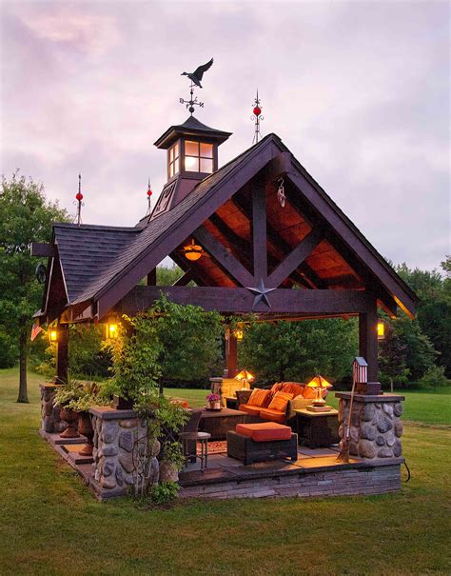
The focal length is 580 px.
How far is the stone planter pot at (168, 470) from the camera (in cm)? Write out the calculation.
Edge pixels: (168, 461), (168, 482)
True size ~ 29.4 cm
Size in the image = 482 - 461 = 21 px
Distance = focal length * true size / size in the image = 580 * 29.4 / 21 = 812.0 cm
